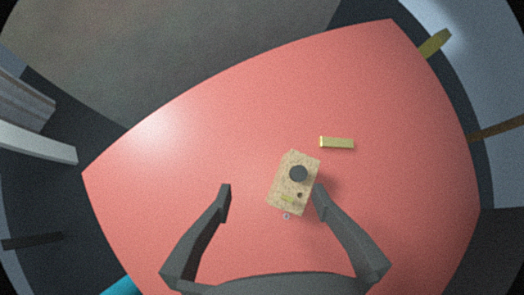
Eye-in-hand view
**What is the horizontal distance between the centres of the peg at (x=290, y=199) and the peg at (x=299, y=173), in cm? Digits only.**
3.7

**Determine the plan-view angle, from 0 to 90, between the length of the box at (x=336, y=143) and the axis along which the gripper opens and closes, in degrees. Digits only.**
1

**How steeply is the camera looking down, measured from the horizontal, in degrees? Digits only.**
77

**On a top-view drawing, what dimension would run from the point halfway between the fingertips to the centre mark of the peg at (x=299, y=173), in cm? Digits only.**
4.9

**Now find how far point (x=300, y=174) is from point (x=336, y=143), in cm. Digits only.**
12.4

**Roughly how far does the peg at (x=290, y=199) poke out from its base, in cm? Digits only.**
3.8

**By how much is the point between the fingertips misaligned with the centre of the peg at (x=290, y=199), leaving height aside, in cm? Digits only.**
2.7

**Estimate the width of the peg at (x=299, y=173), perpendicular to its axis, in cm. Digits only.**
2.3

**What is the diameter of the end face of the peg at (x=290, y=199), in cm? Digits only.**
0.7

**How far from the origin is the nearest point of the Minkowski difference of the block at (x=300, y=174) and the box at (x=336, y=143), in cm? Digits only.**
4.0

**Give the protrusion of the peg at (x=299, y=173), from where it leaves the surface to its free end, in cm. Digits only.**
1.2

